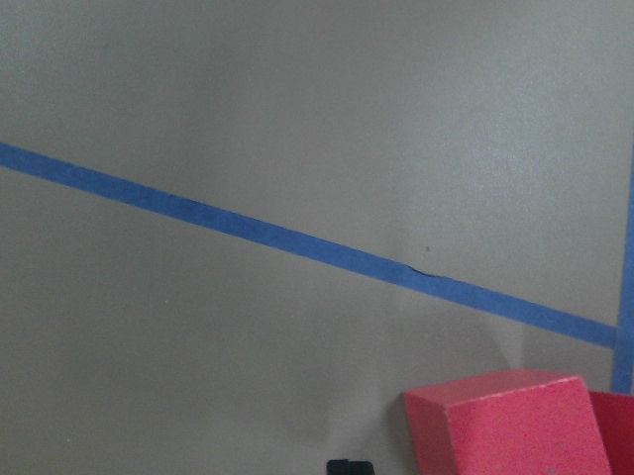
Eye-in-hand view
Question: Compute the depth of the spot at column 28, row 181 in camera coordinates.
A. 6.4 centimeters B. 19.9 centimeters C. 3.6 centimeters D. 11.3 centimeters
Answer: B. 19.9 centimeters

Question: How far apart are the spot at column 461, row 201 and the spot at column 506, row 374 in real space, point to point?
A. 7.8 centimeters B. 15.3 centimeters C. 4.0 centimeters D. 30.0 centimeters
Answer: A. 7.8 centimeters

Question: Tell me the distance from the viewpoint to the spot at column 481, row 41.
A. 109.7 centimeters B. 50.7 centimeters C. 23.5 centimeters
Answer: C. 23.5 centimeters

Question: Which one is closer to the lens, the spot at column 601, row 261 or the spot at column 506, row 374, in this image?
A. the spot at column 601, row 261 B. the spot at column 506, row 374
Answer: B. the spot at column 506, row 374

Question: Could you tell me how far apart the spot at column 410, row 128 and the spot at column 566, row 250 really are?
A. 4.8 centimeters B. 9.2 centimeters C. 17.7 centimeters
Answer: B. 9.2 centimeters

